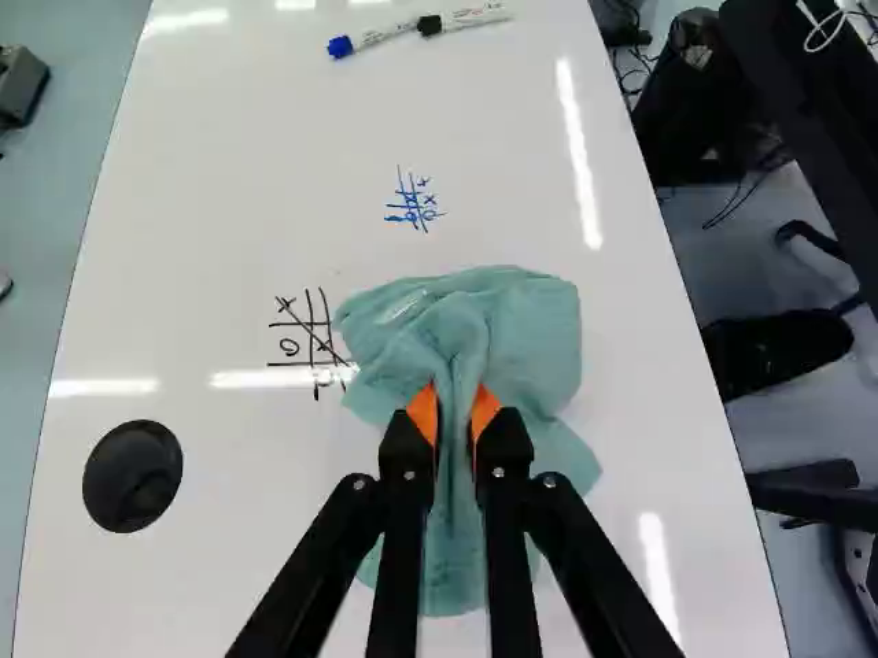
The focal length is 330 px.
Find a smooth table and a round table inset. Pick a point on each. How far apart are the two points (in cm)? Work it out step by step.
Smooth table: at (206, 220), depth ≈ 33.8 cm
Round table inset: at (131, 474), depth ≈ 27.1 cm
Difference in the image plane ≈ 24.1 cm
Depth difference = 33.8 - 27.1 = 6.7 cm
Total distance = √(difference in the image plane² + depth difference²) = √(24.1² + 6.7²) = 25.0 cm
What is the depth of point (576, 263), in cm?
31.8
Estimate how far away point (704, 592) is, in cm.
24.4
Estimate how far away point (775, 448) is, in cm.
101.8
